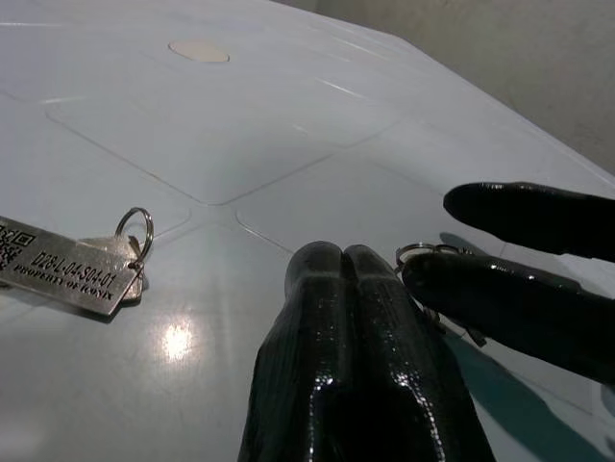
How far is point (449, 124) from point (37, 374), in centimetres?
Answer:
34.5cm
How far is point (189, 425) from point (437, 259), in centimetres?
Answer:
7.9cm
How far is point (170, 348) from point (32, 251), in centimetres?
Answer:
4.8cm
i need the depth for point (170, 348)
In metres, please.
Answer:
0.099m
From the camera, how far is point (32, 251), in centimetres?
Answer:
10.7cm
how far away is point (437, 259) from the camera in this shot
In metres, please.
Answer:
0.115m
